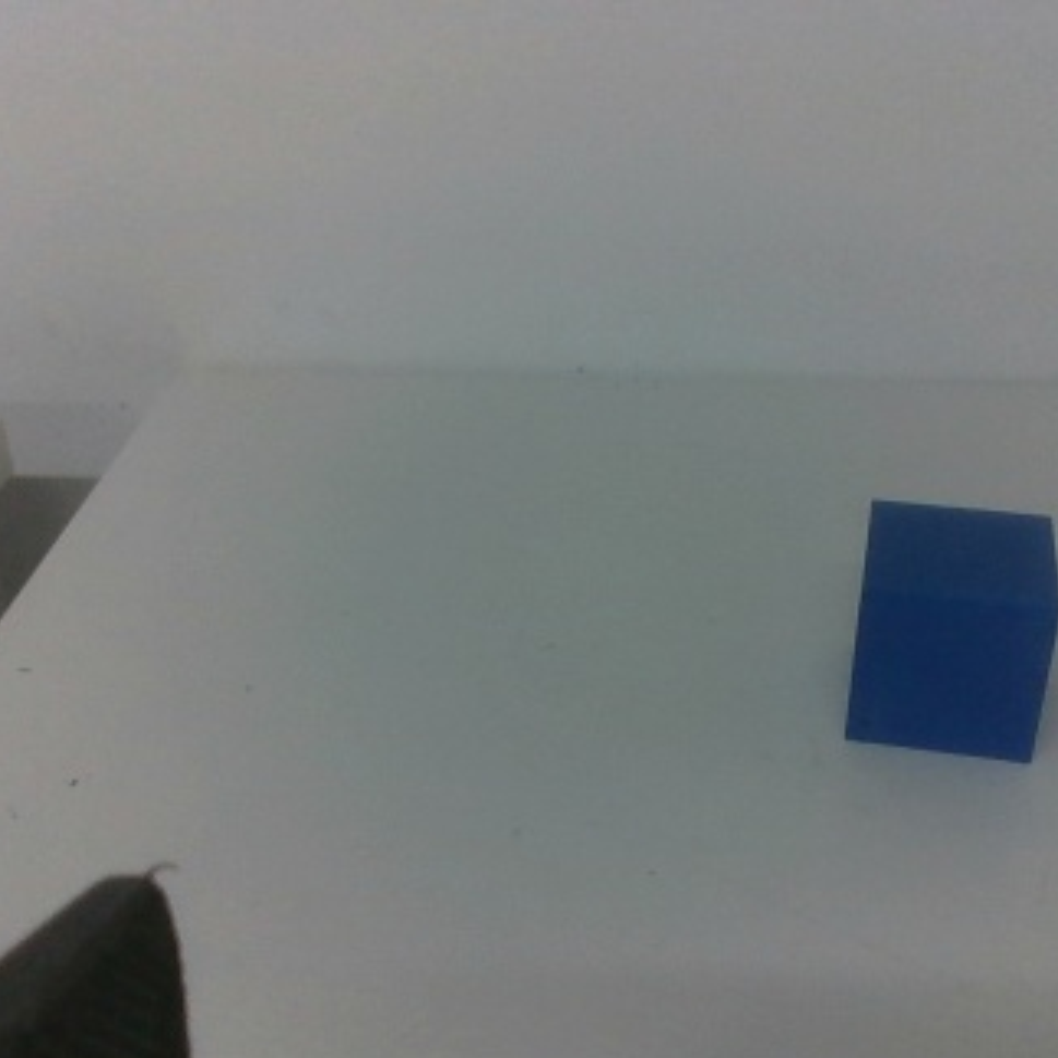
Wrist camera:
1. In the real world, how wide is the blue cube (inches)? No need to be exact. Digits only.
2
2. What is the distance between the camera and the blue cube (inches)? No need to be exact. Digits only.
15
